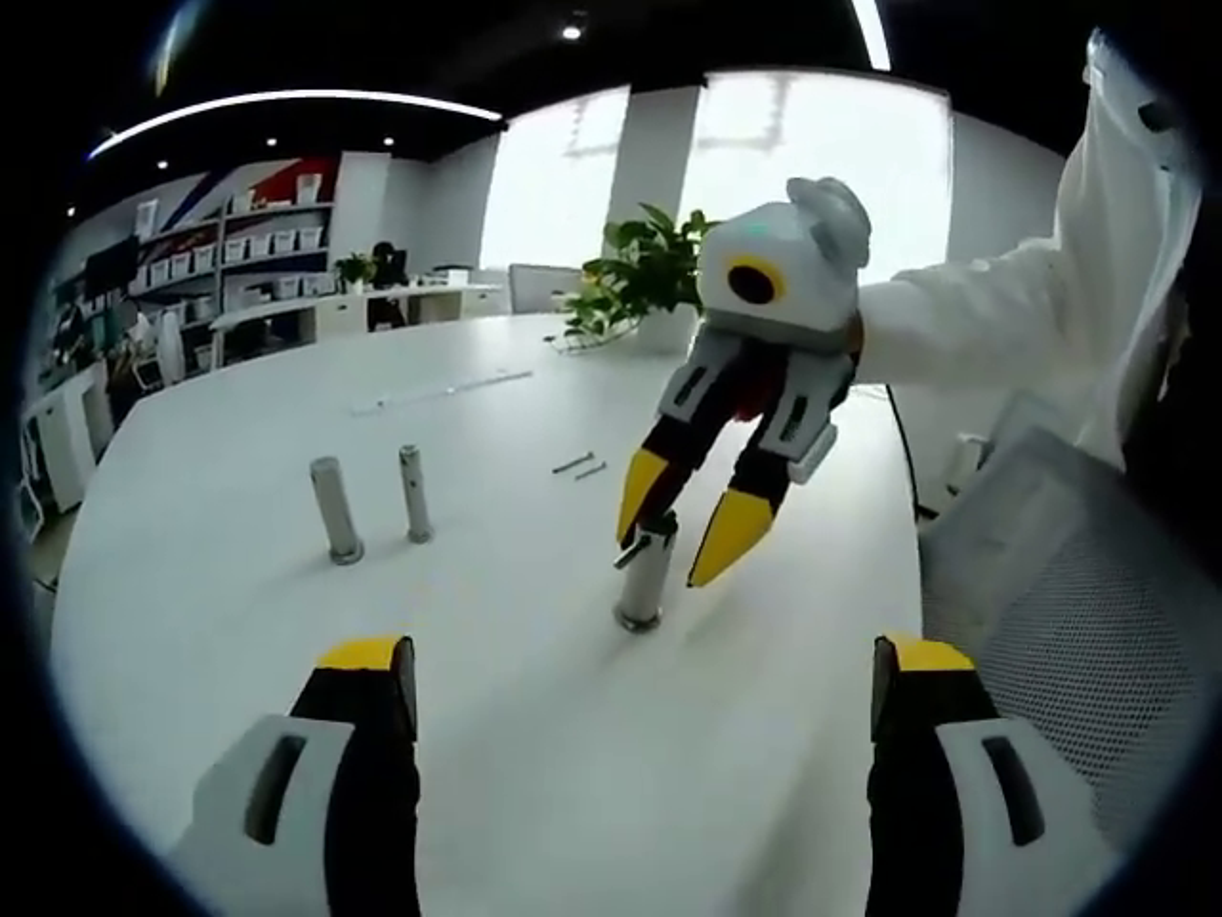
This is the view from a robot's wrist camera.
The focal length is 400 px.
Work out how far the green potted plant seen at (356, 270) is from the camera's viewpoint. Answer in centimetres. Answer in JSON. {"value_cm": 234.5}
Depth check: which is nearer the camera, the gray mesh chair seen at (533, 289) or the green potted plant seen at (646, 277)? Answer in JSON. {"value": "green potted plant"}
